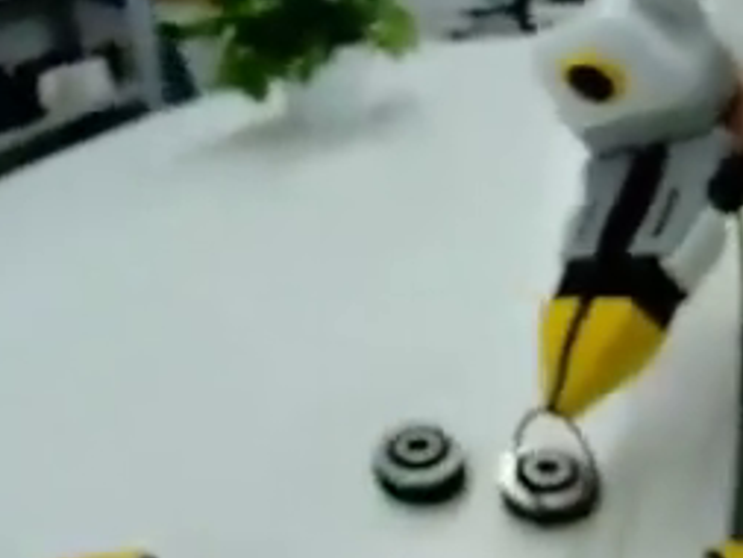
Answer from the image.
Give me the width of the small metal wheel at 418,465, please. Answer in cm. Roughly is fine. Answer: 4
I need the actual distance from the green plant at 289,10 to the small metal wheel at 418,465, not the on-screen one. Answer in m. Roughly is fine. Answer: 0.73
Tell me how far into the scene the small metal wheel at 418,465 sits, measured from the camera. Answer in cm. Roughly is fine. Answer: 27
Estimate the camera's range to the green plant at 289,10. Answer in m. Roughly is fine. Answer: 0.82
